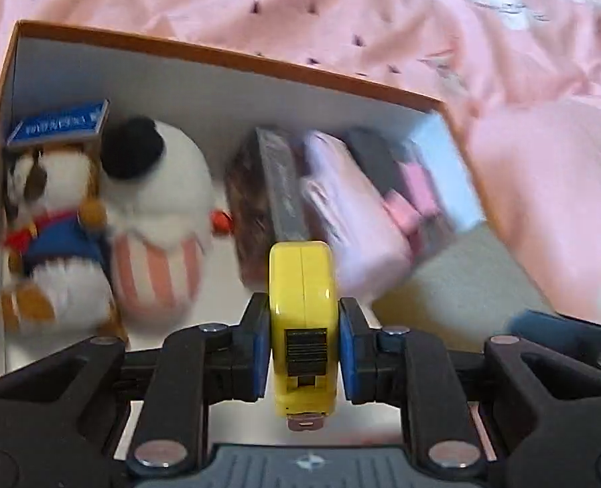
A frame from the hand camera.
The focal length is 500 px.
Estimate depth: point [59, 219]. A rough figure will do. Roughly 10 in
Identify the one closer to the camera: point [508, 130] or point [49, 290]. Point [49, 290]
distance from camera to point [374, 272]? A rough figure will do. Roughly 12 in
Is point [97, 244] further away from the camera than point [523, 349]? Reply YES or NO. YES
